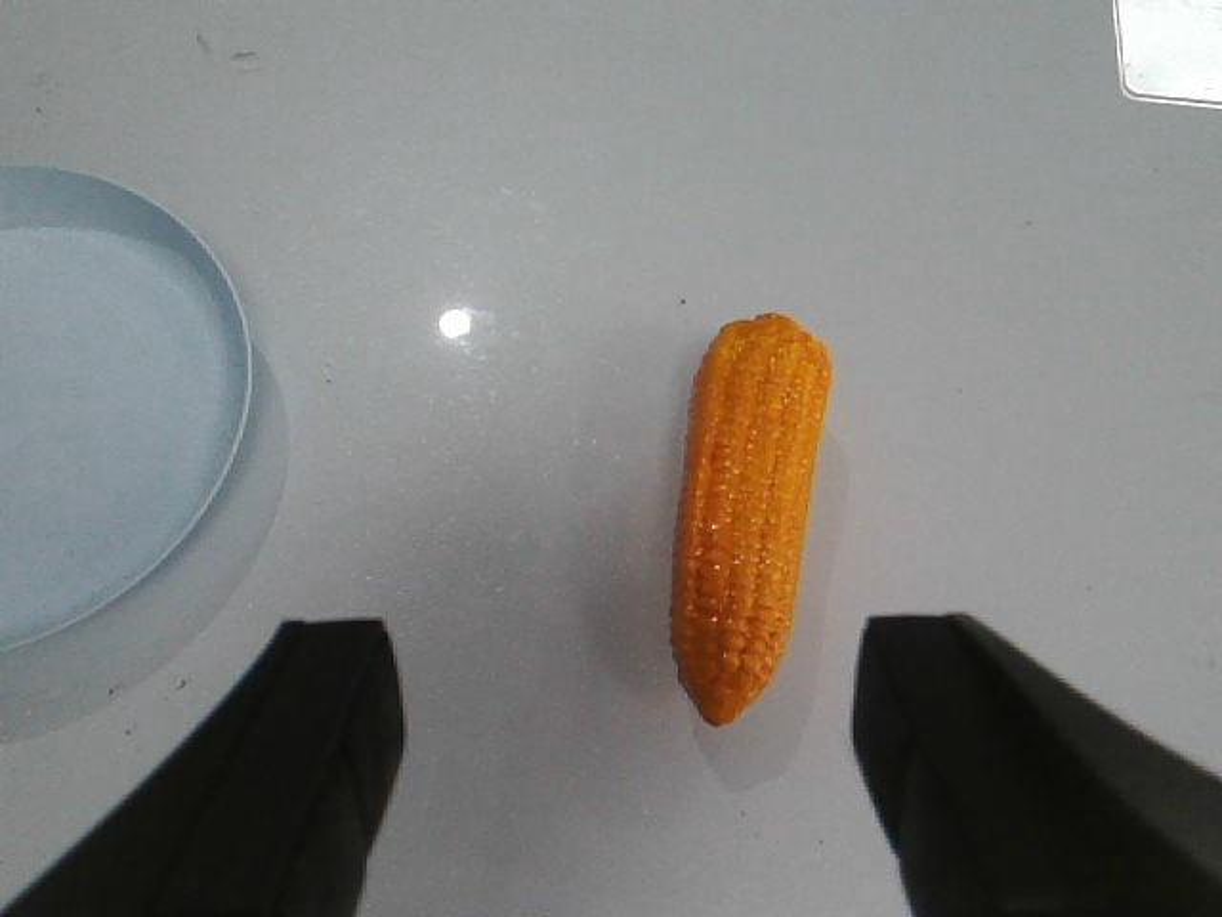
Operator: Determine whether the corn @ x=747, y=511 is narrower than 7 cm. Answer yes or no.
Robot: yes
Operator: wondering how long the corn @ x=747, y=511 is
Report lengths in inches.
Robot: about 5.3 in
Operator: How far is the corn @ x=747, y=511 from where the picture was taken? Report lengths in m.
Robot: about 0.293 m
